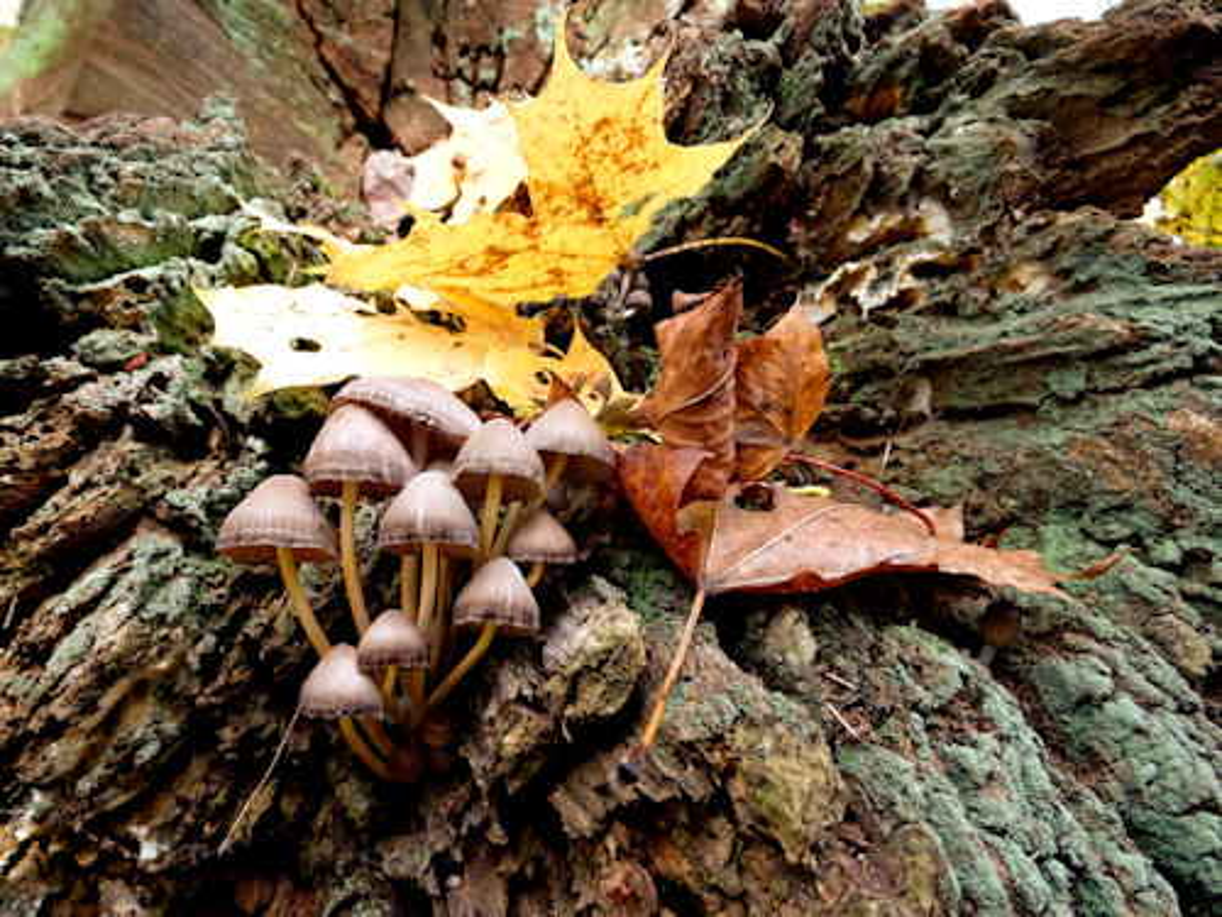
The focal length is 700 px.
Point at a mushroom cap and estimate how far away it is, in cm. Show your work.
Location: (411, 404)
Edges: (343, 387), (477, 424)
Span in pixels = √((477 − 343)² + (424 − 387)²) = 139 px
Physical span ≈ 3.3 cm
Distance = focal length × physical span / span in pixels = 700 × 3.3 / 139 = 16.6 cm
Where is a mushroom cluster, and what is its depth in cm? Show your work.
Location: (436, 544)
Edges: (343, 734), (470, 412)
Span in pixels = √((470 − 343)² + (734 − 412)²) = 346 px
Physical span ≈ 8.1 cm
Distance = focal length × physical span / span in pixels = 700 × 8.1 / 346 = 16.4 cm
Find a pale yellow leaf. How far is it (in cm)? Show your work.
Location: (387, 343)
Edges: (216, 324), (612, 372)
Span in pixels = √((612 − 216)² + (372 − 324)²) = 399 px
Physical span ≈ 11.7 cm
Distance = focal length × physical span / span in pixels = 700 × 11.7 / 399 = 20.5 cm
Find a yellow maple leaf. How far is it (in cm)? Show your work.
Location: (570, 199)
Edges: (355, 287), (756, 125)
Span in pixels = √((756 − 355)² + (287 − 125)²) = 432 px
Physical span ≈ 12.1 cm
Distance = focal length × physical span / span in pixels = 700 × 12.1 / 432 = 19.6 cm
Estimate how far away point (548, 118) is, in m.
0.196
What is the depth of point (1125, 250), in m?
0.242
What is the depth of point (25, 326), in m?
0.202
